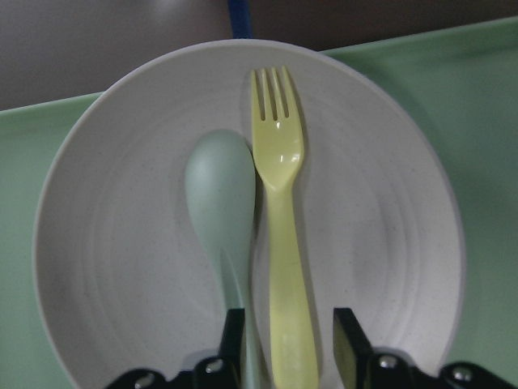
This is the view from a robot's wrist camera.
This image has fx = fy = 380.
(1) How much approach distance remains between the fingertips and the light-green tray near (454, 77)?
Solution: Estimated 3.6 centimeters.
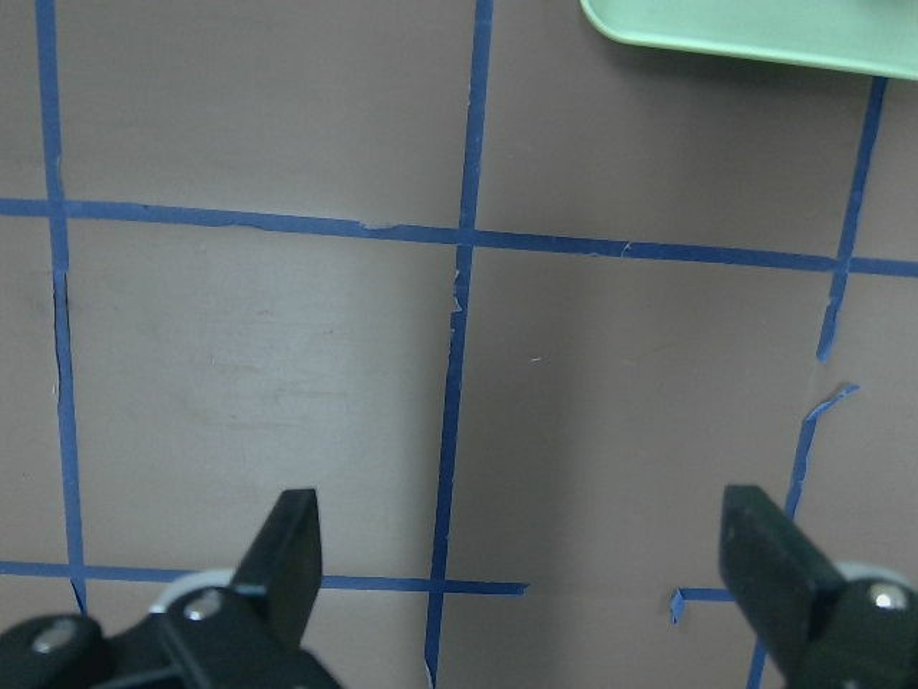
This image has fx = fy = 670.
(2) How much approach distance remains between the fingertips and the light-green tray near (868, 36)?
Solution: Estimated 27.6 centimeters.
